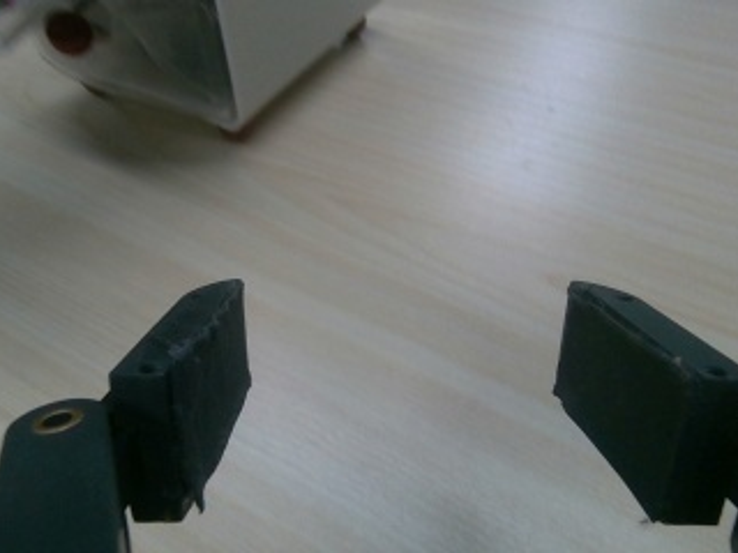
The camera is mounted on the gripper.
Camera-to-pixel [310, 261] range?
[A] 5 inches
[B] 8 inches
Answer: B
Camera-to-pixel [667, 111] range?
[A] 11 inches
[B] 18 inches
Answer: A
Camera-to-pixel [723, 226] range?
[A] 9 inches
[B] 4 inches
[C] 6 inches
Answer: A
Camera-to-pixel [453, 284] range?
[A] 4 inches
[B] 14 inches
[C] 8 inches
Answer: C
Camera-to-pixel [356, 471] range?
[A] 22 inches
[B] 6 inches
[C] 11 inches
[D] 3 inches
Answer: B
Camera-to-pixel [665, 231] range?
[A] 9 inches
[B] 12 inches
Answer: A
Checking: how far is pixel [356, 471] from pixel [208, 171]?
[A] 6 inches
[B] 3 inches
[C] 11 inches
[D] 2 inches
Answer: A
